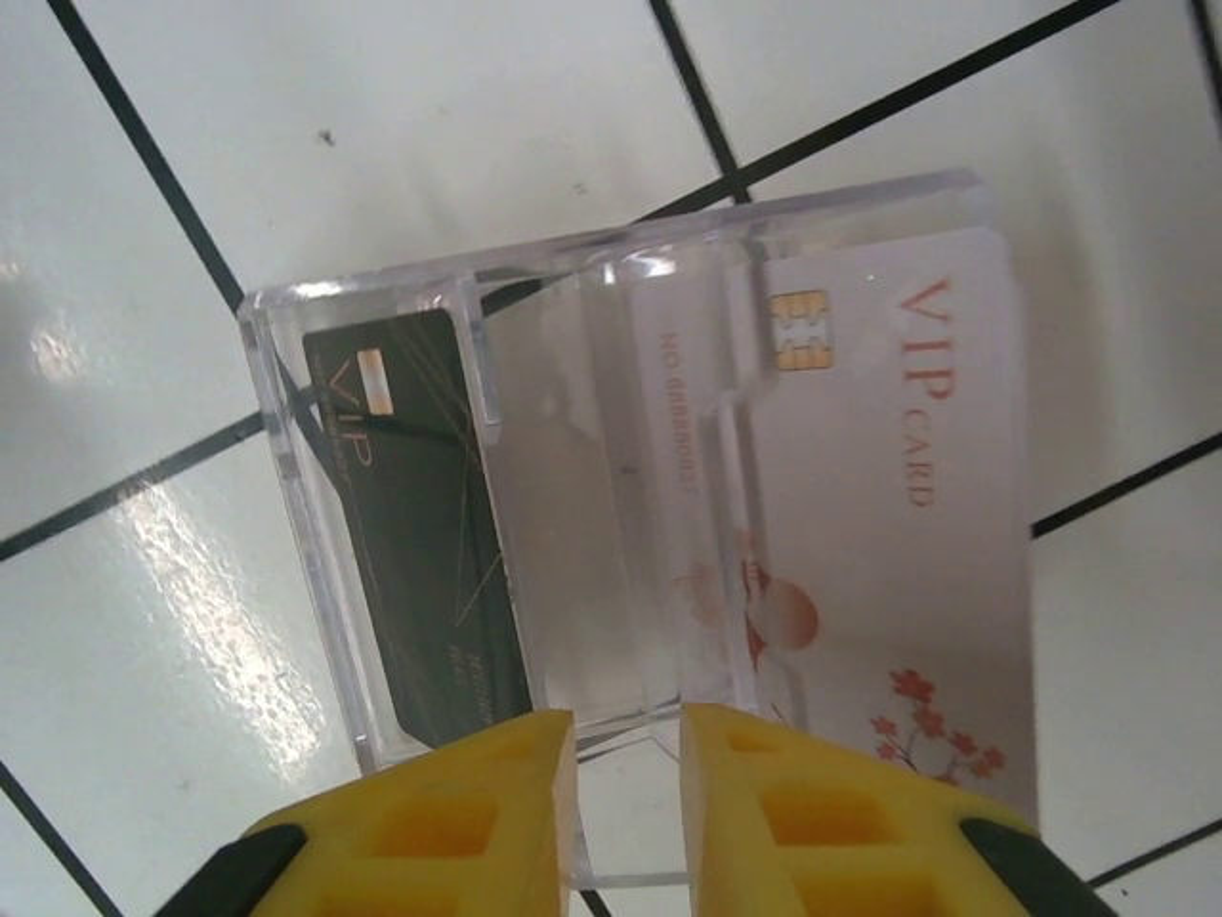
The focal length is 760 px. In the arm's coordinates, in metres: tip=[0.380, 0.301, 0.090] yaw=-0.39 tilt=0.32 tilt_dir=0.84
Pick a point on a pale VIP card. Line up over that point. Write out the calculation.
Pale VIP card: at (898, 572)
Going straight down, the gripper lands at: (586, 570)
Error right in the picture ~ 0.041 m
Error up in the picture ~ 0.015 m
Picture right, in the arm's axes = (cos(yaw), sin(yaw)) = (cos(-0.39), sin(-0.39)) = (0.925, -0.380)
Picture up, in the arm's axes = (-sin(yaw), cos(yaw)) = (0.380, 0.925)
Move = error right * picture right + error up * picture up = 0.041 * (0.925, -0.380) + 0.015 * (0.380, 0.925) = (0.044, -0.002) m
Target = tip + move = (0.380, 0.301) + (0.044, -0.002) = (0.424, 0.299) m
Distance to move = sqrt(0.044**2 + (-0.002)**2) = 0.044 m
Already lined up (within 0.02 m)? 0.044 >= 0.02, so no
